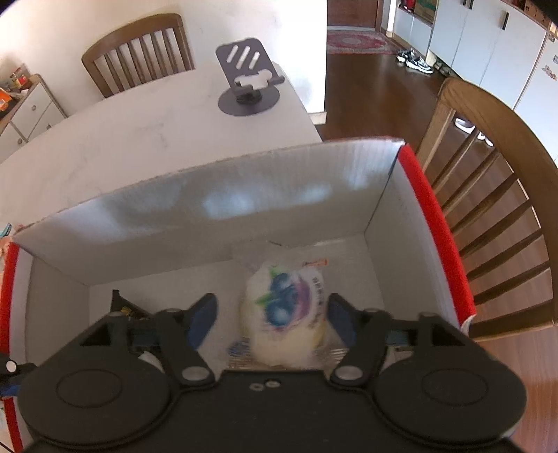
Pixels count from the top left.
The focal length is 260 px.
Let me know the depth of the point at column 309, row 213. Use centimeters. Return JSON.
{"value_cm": 16.7}
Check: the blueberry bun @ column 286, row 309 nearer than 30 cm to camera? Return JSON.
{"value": true}
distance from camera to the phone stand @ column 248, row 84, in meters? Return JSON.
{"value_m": 0.253}
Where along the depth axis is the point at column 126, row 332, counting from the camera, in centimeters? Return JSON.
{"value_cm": 7.1}
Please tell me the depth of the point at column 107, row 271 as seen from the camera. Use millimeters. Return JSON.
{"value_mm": 188}
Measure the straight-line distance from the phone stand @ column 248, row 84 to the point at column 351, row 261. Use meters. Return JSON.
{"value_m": 0.217}
